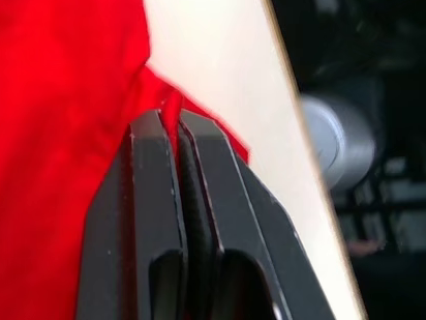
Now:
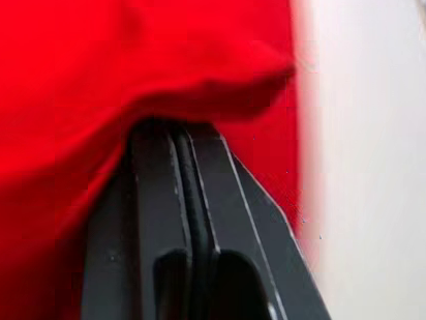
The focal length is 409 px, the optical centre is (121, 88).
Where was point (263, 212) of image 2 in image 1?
on the gripper
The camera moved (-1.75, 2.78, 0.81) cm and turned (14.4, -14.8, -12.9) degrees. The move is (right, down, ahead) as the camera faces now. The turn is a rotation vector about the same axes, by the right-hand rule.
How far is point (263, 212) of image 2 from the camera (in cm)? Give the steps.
Same point in image 1: it moves with the camera, so can't triangulate
Depth by eye ≈ 6.2 cm
